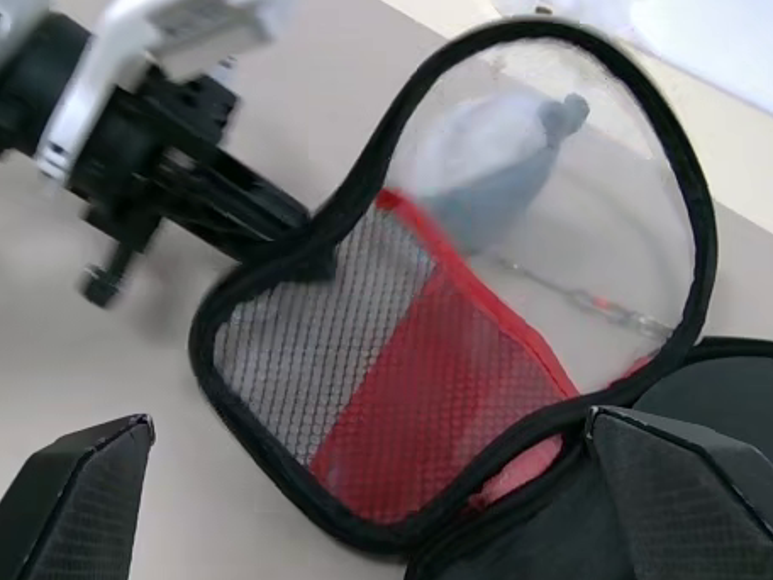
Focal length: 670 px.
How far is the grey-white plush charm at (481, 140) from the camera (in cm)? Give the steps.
Physical span ≈ 5.7 cm
Opposite edges: (447, 111), (540, 190)
Span in the image = sqrt((540 - 447)^2 + (190 - 111)^2) = 122 px
Distance from the camera = focal length * physical span / span in the image = 670 * 5.7 / 122 = 31.3 cm
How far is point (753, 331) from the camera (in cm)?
32.7
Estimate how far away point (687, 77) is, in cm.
53.9
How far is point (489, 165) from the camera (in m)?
0.299
